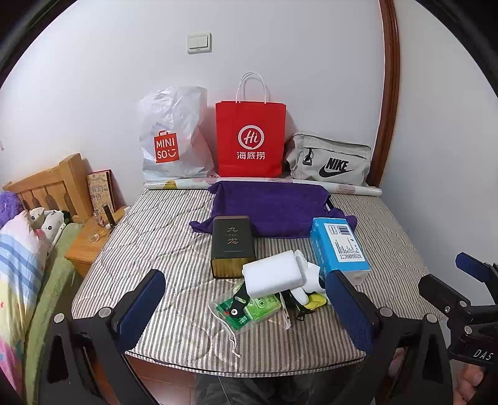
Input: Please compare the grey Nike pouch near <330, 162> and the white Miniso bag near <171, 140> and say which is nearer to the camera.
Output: the white Miniso bag
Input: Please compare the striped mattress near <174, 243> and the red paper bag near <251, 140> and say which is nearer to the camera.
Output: the striped mattress
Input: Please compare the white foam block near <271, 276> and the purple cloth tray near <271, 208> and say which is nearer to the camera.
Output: the white foam block
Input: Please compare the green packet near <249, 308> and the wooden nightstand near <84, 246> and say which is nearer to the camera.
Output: the green packet
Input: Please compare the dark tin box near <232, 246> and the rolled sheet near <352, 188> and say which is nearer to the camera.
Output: the dark tin box
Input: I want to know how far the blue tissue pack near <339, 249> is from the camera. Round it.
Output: 34 cm
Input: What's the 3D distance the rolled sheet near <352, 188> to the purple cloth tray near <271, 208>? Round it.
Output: 34 cm
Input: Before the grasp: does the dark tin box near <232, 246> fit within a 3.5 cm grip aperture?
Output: no
